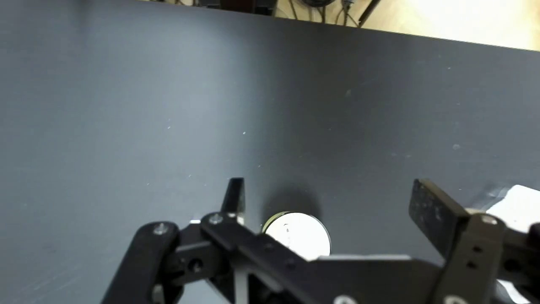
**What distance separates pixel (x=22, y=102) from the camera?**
~48.3 centimeters

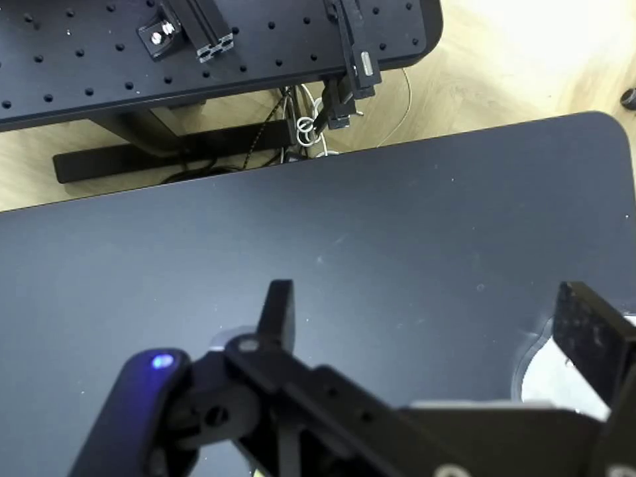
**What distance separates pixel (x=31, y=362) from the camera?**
~54.7 centimeters

